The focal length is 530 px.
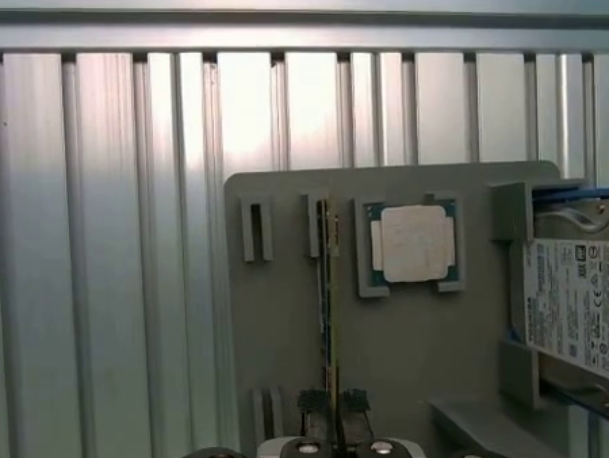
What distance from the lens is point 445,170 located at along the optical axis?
0.323m

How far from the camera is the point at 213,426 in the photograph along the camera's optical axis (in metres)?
0.310

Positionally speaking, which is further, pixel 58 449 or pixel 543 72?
pixel 543 72

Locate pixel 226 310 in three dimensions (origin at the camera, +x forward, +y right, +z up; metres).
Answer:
(0.312, -0.046, -0.048)

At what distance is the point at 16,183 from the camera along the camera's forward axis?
0.978 ft

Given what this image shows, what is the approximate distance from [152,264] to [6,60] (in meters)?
0.141

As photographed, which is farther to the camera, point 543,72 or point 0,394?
point 543,72

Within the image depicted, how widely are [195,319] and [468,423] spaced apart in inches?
6.43

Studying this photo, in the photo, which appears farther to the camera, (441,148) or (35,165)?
(441,148)

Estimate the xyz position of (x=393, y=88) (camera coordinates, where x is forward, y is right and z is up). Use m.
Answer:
(0.326, 0.054, 0.085)

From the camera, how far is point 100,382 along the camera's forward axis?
302 mm

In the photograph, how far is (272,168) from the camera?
1.035ft

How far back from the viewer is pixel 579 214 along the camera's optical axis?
25.6 cm

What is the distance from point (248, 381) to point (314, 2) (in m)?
0.226

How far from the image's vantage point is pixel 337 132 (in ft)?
1.056

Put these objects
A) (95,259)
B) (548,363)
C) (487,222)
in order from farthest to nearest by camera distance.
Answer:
(487,222) → (95,259) → (548,363)

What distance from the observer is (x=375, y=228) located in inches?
11.93

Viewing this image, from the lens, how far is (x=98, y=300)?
0.993 ft

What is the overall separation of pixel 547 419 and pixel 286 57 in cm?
27.6

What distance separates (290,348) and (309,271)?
46 mm

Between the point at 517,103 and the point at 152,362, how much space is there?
0.273 meters

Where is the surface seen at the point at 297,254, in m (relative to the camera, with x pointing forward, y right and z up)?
(0.309, -0.004, -0.015)

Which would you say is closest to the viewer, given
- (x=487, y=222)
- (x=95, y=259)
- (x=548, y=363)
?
(x=548, y=363)
